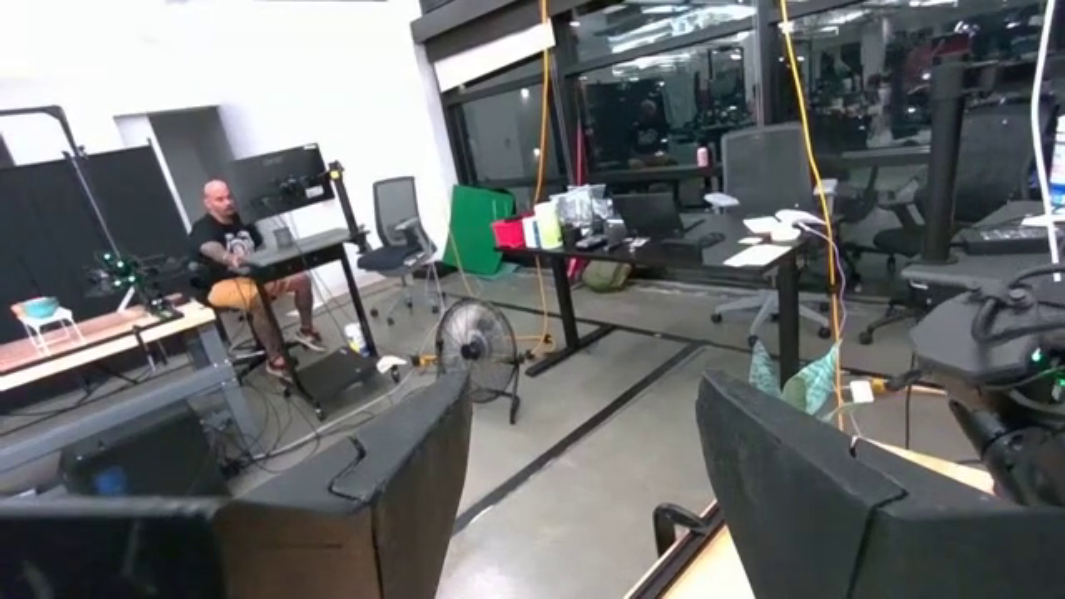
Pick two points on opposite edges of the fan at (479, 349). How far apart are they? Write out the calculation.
Real span ≈ 56.6 cm
Opposite edges: (477, 402), (481, 302)
Apparent span = √((481 - 477)² + (402 - 302)²) = 100 px
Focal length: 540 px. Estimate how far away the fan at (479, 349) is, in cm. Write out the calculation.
Distance from the camera = focal length · real span / apparent span = 540 · 56.6 / 100 = 305.6 cm
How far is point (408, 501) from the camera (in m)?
0.070
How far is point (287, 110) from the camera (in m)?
4.986
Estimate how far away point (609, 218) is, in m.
3.172
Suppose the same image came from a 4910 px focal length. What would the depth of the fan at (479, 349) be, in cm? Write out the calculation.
Distance from the camera = focal length · real span / apparent span = 4910 · 56.6 / 100 = 2779.1 cm
